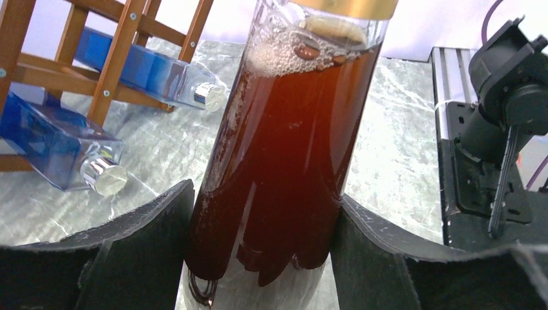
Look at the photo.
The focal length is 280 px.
The width of the cap at 103,174 is 4 cm.
The real-world distance between the cap at 103,174 and the blue bottle at 71,151 is approximately 4 cm.
